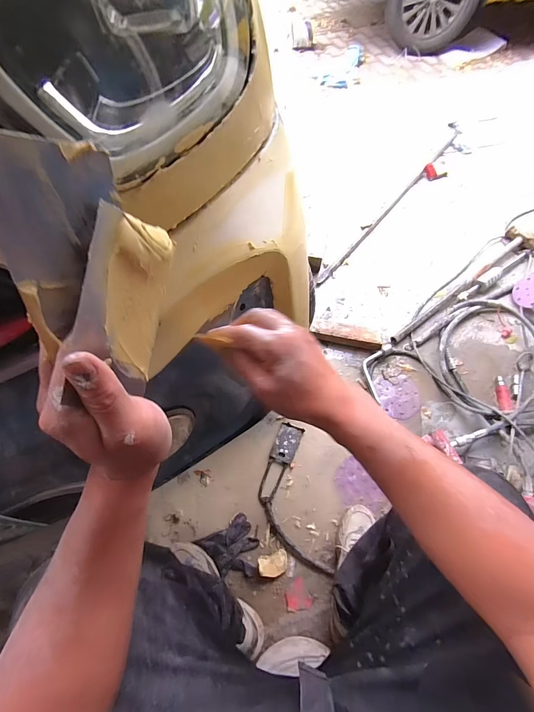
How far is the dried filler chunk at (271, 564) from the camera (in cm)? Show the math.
Endpoints: (274, 551), (274, 579)
Real size ≈ 6.6 cm
Size in pixels = 579 - 551 = 28 px
Focal length ≈ 320 px
Distance from the camera = focal length · real size / size in pixels = 320 · 6.6 / 28 = 75.4 cm
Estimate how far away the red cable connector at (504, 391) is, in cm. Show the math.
Endpoints: (498, 376), (508, 412)
Real size ≈ 10.9 cm
Size in pixels = √((508 - 498)² + (412 - 376)²) = 37 px
Distance from the camera = focal length · real size / size in pixels = 320 · 10.9 / 37 = 94.3 cm
